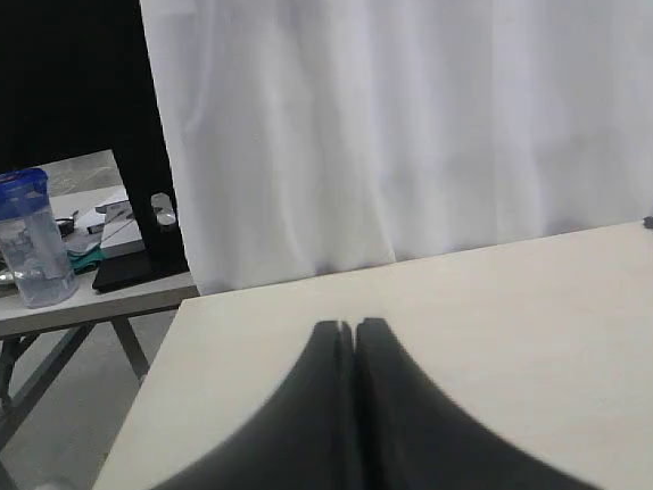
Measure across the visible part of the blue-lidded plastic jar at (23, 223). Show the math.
Actual span ~ 18.2 cm
Endpoints: (9, 173), (47, 304)
Span in pixels = sqrt((47 - 9)**2 + (304 - 173)**2) = 136 px
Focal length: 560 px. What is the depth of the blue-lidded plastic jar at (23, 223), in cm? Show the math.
Distance from the camera = focal length * actual span / span in pixels = 560 * 18.2 / 136 = 74.9 cm
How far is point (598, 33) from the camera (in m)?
0.638
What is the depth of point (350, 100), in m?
0.629
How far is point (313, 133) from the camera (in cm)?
64.4
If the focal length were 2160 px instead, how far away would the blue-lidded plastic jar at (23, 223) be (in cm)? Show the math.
Distance from the camera = focal length * actual span / span in pixels = 2160 * 18.2 / 136 = 289.1 cm
